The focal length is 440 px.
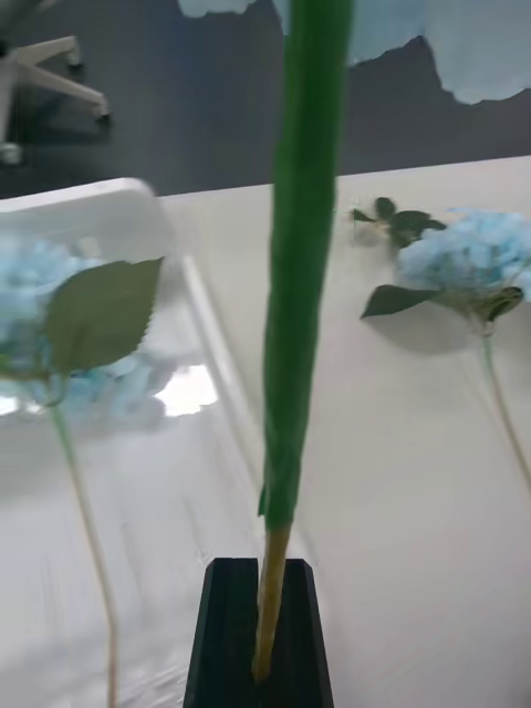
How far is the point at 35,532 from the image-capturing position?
1.069 feet

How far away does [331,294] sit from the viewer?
0.456 m

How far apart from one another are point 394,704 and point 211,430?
0.773ft

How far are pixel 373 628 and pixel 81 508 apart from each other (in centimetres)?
23.9

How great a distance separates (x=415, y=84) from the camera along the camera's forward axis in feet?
6.426

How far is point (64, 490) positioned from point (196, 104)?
5.841 feet

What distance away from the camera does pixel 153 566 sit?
32.1 centimetres

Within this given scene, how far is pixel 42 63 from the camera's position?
1757 millimetres

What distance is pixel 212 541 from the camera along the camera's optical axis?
333 mm

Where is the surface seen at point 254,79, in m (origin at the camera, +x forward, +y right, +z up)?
(1.841, -0.034, 1.181)

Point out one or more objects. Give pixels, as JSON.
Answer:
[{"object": "green hydrangea stem", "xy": [301, 254]}]

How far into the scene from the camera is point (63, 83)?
1.547m

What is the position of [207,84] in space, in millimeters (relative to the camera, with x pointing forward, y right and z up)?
(1791, -231, 1125)

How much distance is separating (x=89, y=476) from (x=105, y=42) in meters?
2.172

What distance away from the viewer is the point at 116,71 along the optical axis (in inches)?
70.01

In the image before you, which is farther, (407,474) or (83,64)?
(83,64)

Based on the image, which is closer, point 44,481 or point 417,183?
point 44,481

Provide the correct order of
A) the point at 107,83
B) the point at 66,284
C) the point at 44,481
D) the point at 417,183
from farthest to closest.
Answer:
the point at 107,83
the point at 417,183
the point at 44,481
the point at 66,284
